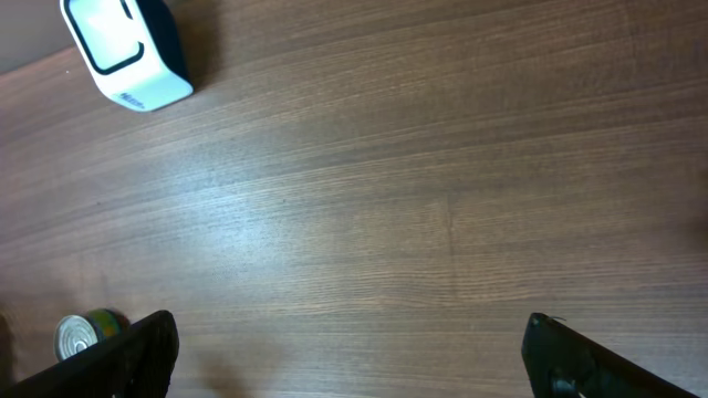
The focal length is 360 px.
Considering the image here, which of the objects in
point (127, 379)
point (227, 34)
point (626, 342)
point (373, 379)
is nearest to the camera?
point (127, 379)

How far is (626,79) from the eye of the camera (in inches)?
11.84

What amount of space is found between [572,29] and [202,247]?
1.431 feet

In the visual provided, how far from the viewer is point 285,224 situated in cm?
39.0

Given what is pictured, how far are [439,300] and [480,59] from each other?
0.23 metres

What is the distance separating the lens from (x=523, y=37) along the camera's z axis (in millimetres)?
324

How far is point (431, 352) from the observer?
344mm

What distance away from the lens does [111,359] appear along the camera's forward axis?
70 mm

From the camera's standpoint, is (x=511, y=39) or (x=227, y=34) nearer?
(x=511, y=39)

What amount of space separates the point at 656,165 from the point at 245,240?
1.296 ft

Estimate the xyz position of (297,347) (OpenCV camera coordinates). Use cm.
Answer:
(-5.7, 16.1, 38.4)

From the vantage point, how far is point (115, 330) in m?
0.45

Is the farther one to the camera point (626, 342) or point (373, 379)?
point (373, 379)

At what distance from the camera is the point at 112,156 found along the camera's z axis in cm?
46.2

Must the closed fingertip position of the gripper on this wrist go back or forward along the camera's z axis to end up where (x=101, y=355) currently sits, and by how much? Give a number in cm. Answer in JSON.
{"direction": "back", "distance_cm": 2.7}

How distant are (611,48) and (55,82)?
26.04 inches

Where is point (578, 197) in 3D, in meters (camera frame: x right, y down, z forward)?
(0.198, -0.001, 0.310)

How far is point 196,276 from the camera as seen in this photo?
422 mm

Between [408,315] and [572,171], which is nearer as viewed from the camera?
[572,171]

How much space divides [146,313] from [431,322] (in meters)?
0.35

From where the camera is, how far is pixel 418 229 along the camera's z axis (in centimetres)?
34.9

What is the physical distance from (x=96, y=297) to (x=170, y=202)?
0.569 ft

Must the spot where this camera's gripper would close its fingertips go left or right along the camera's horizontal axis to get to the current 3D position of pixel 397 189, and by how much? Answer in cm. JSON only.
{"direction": "right", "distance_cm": 4.7}

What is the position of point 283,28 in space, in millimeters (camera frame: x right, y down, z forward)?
(-73, -187, 394)

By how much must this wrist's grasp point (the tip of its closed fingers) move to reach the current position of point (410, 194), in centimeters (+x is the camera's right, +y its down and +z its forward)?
(5.9, -3.9, 25.7)

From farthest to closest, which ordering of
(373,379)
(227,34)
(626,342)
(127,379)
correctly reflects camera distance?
(227,34)
(373,379)
(626,342)
(127,379)

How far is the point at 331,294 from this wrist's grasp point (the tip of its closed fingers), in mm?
287
